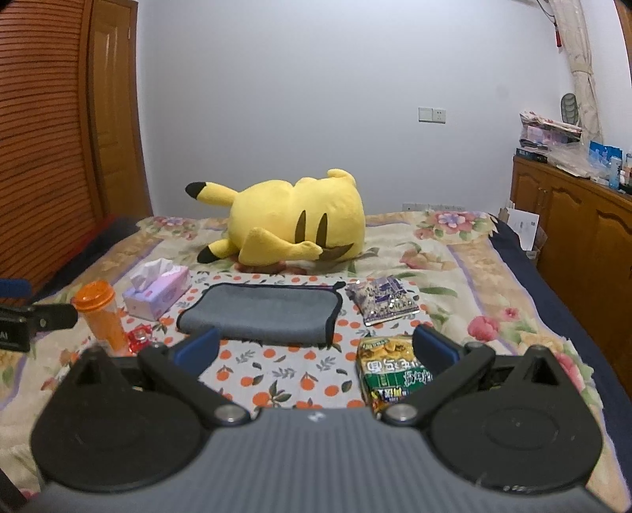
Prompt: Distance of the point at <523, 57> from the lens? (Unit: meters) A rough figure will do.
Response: ~1.2 m

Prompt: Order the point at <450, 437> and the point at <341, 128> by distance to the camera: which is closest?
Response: The point at <450, 437>

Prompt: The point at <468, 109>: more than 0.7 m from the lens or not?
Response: Yes

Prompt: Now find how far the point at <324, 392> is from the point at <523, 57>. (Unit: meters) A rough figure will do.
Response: ~2.2 m

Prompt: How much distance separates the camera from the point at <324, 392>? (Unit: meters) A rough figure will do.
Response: ~0.4 m

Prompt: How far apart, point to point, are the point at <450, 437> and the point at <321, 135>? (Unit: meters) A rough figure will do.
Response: ~1.8 m

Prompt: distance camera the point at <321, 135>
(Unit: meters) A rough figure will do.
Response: ~1.7 m

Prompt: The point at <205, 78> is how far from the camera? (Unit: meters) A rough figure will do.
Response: ~1.6 m

